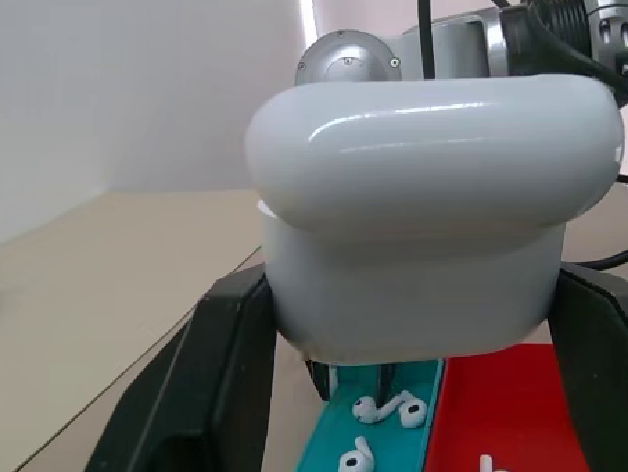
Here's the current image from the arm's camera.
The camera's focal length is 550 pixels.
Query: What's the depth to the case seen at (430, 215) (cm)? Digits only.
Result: 7.3
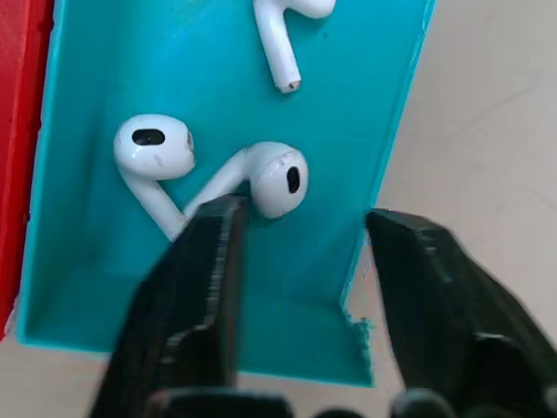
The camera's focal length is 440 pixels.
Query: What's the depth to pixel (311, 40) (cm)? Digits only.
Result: 10.7
